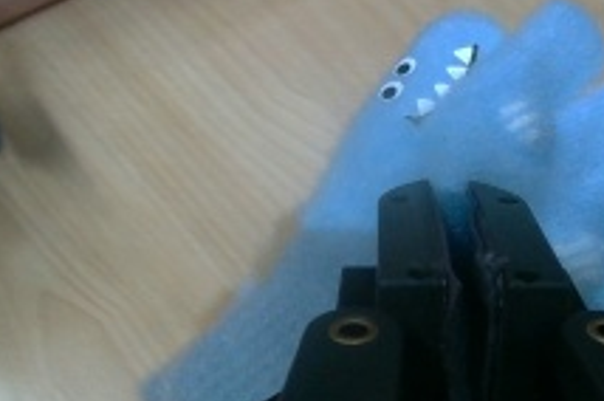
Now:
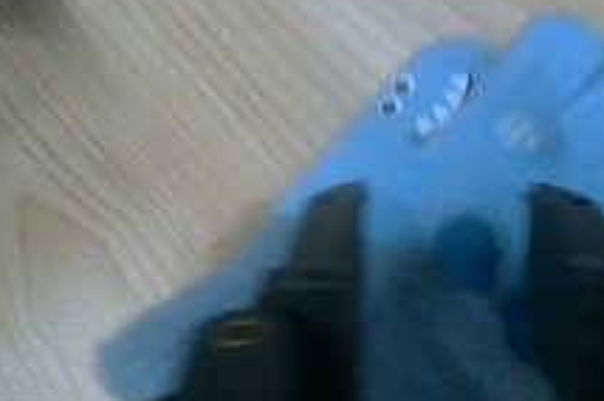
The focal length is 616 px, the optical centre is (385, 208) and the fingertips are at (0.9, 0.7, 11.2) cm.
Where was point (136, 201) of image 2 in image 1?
[126, 297]
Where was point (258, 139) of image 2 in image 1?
[209, 255]
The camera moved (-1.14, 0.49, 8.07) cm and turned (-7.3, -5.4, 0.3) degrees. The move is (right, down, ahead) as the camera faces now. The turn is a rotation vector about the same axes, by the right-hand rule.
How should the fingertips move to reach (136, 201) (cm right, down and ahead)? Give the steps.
Same point in image 1: (126, 297)
Lens distortion: small
With the camera's turn undone = (126, 297) rotated by (7.3, 5.4, -0.3) degrees = (194, 217)
Disparity in x = 194 - 136 = 58 px
Pixels from centre = 194 - 385 = -191 px
Depth = (focal length × move right - pixels from centre × move ahead) / disparity = (616 × (-1.14) - (-191) × 8.07) / 58 = (-702.24 - (-1541.37)) / 58 = 839.13 / 58 = 14.5 cm
Right of the camera = (x - centre x) × depth / focal length = (136 - 385) × 14.5 / 616 = -5.9 cm
Down from the camera = (y - centre y) × depth / focal length = (201 - 208) × 14.5 / 616 = -0.2 cm
From the fingertips = (right, down, depth) - fingertips = (-5.9, -0.2, 14.5) - (0.9, 0.7, 11.2) = (-6.8, -0.9, 3.3) cm
Would closing now pinch that exact spot? no
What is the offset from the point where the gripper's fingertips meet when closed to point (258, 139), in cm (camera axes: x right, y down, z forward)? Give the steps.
Same point in image 1: (209, 255)
Lens distortion: small
With the camera's turn undone = (209, 255) rotated by (7.3, 5.4, -0.3) degrees = (271, 177)
Disparity in y = 177 - 139 = 38 px
Pixels from centre = 177 - 208 = -31 px
Depth = (focal length × move down - pixels from centre × move ahead) / disparity = (616 × 0.49 - (-31) × 8.07) / 38 = (301.84 - (-250.17)) / 38 = 552.01 / 38 = 14.5 cm
Right of the camera = (x - centre x) × depth / focal length = (258 - 385) × 14.5 / 616 = -3.0 cm
Down from the camera = (y - centre y) × depth / focal length = (139 - 208) × 14.5 / 616 = -1.6 cm
From the fingertips = (right, down, depth) - fingertips = (-3.0, -1.6, 14.5) - (0.9, 0.7, 11.2) = (-3.9, -2.3, 3.3) cm
Would closing now pinch that exact spot? no
